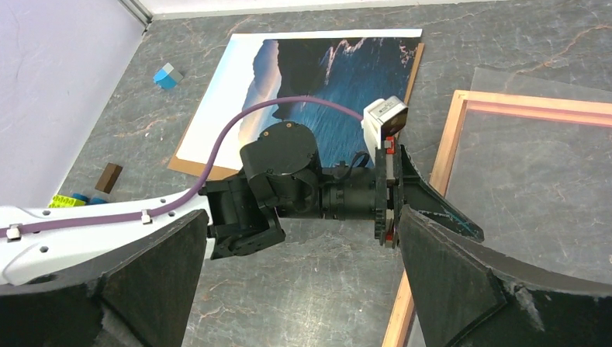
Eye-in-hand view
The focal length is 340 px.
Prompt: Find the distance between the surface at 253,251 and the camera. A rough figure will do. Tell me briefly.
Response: 353 mm.

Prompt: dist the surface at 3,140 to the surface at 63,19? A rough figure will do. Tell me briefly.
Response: approx 299 mm

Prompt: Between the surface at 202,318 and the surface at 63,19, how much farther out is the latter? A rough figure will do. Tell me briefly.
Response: I'd say 270 mm.

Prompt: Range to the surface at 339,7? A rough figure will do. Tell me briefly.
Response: I'd say 649 mm.

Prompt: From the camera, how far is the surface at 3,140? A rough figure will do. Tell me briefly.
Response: Its depth is about 703 mm.

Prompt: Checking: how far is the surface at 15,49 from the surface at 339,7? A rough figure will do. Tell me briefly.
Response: About 674 mm.

